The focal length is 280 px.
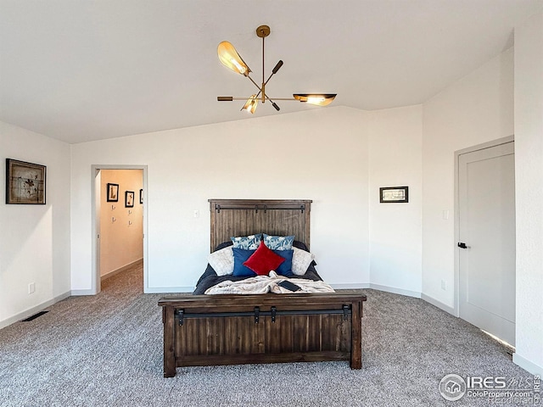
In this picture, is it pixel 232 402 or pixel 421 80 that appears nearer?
pixel 232 402

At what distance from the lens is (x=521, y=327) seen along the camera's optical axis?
242 centimetres

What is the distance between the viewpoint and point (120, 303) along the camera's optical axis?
13.2 ft

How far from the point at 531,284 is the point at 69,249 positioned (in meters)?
5.65

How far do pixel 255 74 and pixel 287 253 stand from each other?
229cm

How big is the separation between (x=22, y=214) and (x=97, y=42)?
262 cm

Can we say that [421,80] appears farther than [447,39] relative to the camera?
Yes

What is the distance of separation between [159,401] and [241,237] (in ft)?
7.87

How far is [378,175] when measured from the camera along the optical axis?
15.1ft

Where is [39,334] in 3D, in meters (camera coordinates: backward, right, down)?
(-3.03, -2.48, 1.40)

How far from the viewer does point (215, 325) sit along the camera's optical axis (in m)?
2.32

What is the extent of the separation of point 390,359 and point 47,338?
3397 millimetres

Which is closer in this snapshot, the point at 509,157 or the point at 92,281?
the point at 509,157

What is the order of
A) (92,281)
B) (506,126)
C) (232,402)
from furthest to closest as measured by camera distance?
(92,281) → (506,126) → (232,402)

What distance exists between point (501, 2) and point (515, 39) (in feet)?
1.60

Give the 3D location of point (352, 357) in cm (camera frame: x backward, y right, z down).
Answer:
(-236, 68, 128)

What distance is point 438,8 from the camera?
2.22 metres

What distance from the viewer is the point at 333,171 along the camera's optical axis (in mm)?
4668

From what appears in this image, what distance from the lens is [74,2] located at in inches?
68.1

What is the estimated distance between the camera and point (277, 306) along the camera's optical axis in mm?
2324

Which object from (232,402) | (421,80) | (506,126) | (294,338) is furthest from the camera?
(421,80)

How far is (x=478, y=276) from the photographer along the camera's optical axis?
327 cm

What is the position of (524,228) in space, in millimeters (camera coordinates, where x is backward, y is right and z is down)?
(-2387, 2137, 211)
